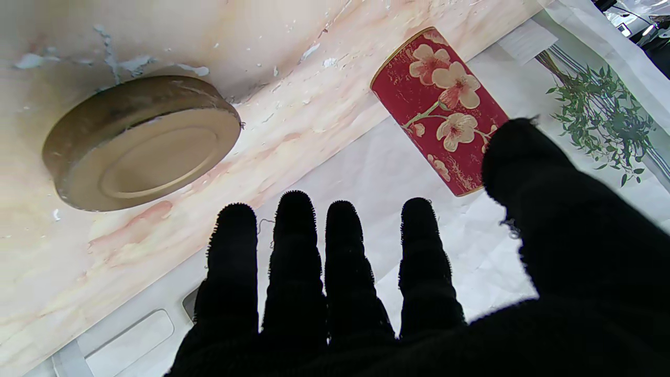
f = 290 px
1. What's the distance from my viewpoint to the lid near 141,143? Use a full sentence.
The lid near 141,143 lies at roughly 127 millimetres from the camera.
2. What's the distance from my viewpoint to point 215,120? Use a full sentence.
Point 215,120 lies at roughly 152 millimetres from the camera.
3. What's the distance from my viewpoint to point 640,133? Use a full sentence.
Point 640,133 lies at roughly 710 millimetres from the camera.
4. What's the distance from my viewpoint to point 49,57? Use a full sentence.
Point 49,57 lies at roughly 93 millimetres from the camera.
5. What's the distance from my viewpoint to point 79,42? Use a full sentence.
Point 79,42 lies at roughly 95 millimetres from the camera.
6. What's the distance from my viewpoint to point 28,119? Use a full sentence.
Point 28,119 lies at roughly 105 millimetres from the camera.
